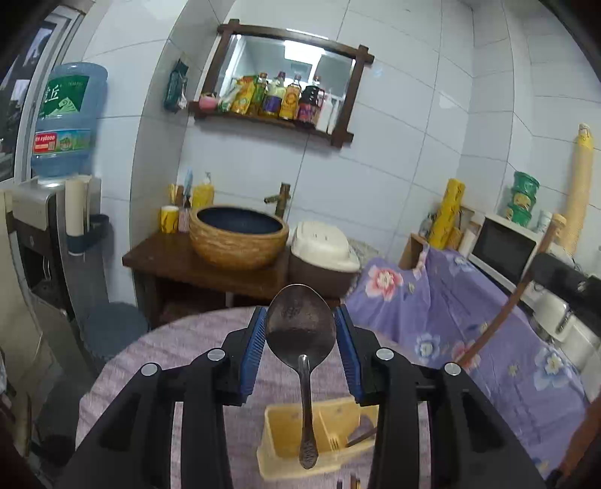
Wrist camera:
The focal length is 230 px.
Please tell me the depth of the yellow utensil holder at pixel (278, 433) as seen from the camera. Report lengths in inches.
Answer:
Estimated at 8.8 inches.
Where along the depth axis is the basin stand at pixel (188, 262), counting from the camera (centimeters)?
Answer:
Estimated at 74.1 centimeters.
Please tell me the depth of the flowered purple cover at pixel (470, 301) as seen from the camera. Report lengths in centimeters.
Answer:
Maybe 70.6 centimeters.
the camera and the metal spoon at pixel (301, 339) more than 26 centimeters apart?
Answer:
no
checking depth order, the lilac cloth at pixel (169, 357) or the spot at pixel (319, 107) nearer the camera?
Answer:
Going with the lilac cloth at pixel (169, 357).
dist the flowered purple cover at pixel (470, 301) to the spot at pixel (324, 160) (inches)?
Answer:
Best guess: 35.2 inches.
